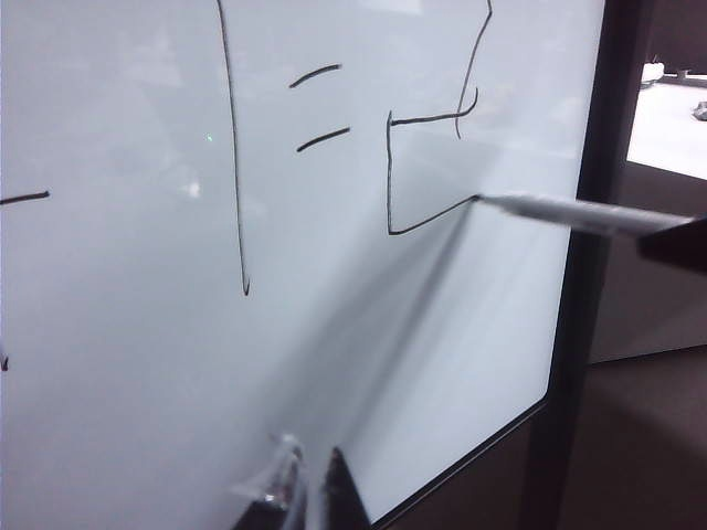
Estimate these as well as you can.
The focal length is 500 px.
How much farther the spot at column 660, row 491 is than the spot at column 188, row 364 from the camera: 90.3 cm.
Comparing how far the spot at column 687, row 346 and the spot at column 283, row 290 are from the camera, the farther is the spot at column 687, row 346.
The spot at column 203, row 42 appears at a camera distance of 18.8 cm.
The spot at column 254, row 97 is at a depth of 20.7 cm.
